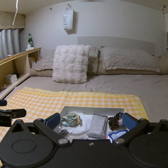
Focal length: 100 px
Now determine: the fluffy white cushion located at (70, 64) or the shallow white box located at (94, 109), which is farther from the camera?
the fluffy white cushion
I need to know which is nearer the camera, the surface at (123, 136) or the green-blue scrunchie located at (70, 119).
the surface at (123, 136)
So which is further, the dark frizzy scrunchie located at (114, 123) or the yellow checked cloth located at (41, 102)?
the yellow checked cloth
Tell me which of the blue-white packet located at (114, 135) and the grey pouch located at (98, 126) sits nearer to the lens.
the blue-white packet
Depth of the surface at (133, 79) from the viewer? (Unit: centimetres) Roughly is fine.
approx. 82cm
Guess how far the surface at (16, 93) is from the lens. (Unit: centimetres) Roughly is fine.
approx. 70cm
